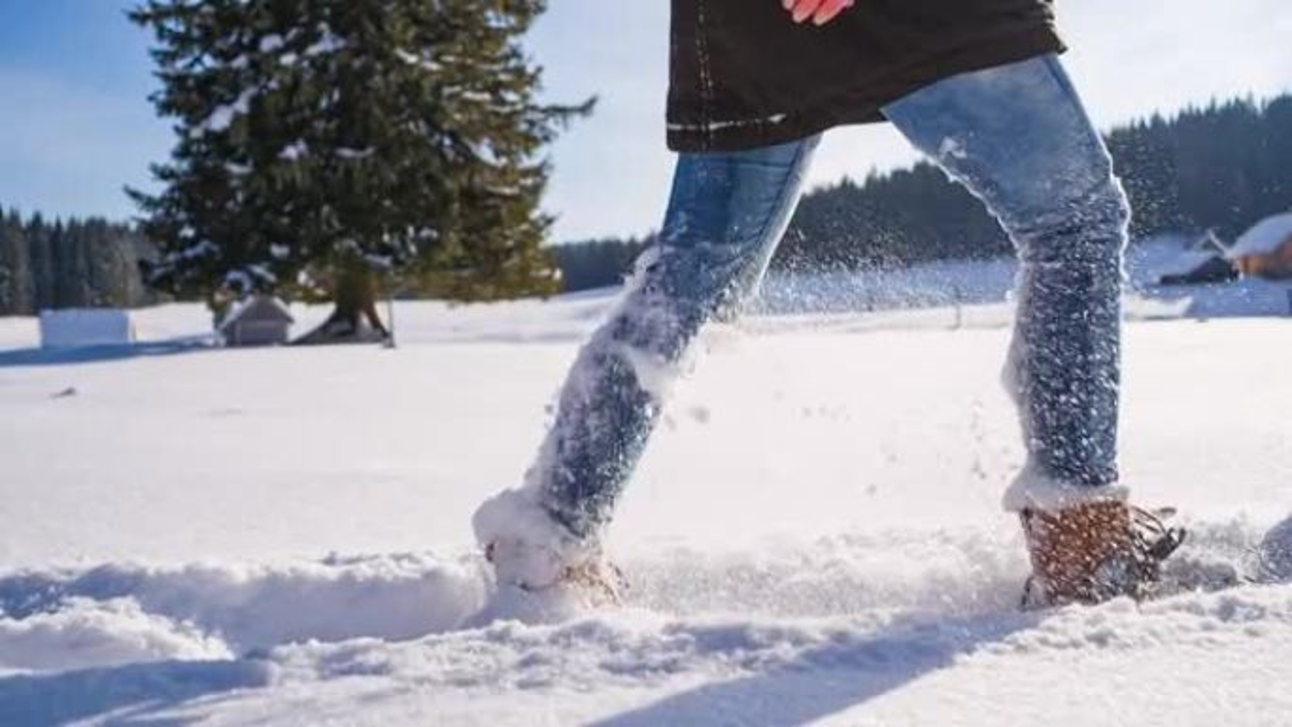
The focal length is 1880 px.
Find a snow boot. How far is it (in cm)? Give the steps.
Position in the image: (1094, 554)
Edges: (1032, 561), (1183, 541)
Span in pixels = sqrt((1183 - 1032)**2 + (561 - 541)**2) = 152 px
True span ~ 17.9 cm
Depth = focal length * true span / span in pixels = 1880 * 17.9 / 152 = 221.4 cm
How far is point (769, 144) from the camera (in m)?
2.415
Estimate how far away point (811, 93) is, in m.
2.350
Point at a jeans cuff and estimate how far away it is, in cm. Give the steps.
Position in the image: (1056, 491)
Edges: (1005, 491), (1128, 493)
Span in pixels = sqrt((1128 - 1005)**2 + (493 - 491)**2) = 123 px
True span ~ 14.6 cm
Depth = focal length * true span / span in pixels = 1880 * 14.6 / 123 = 223.2 cm
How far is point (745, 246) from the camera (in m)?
2.484
